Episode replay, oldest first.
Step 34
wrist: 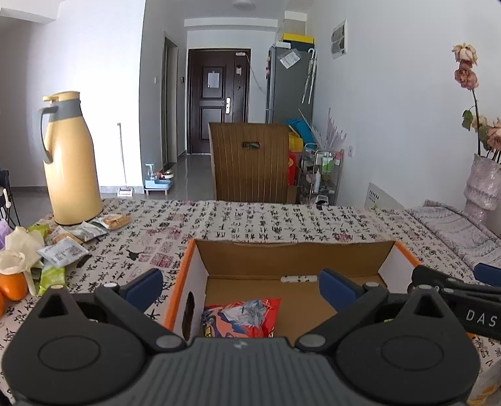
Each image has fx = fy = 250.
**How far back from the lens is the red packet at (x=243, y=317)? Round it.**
About 25 centimetres.

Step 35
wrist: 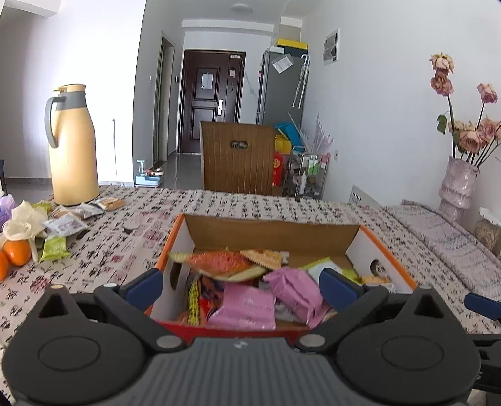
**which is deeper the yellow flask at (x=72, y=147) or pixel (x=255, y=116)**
Probably pixel (x=255, y=116).

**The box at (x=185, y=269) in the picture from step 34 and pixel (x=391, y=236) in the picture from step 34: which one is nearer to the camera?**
The box at (x=185, y=269) in the picture from step 34 sits closer.

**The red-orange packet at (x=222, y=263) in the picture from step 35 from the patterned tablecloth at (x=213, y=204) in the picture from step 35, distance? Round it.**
About 34 centimetres, straight-line.

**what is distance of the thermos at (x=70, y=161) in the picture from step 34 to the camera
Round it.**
43 centimetres or so.

